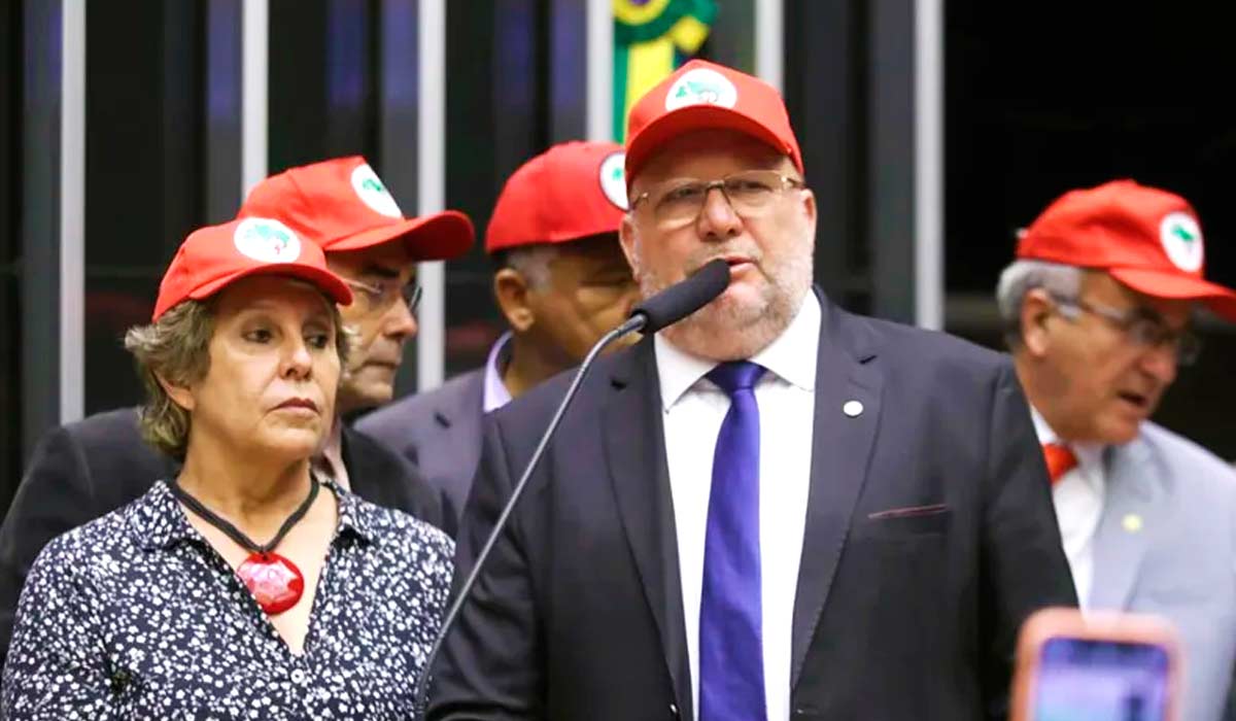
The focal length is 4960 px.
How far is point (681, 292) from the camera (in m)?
7.137
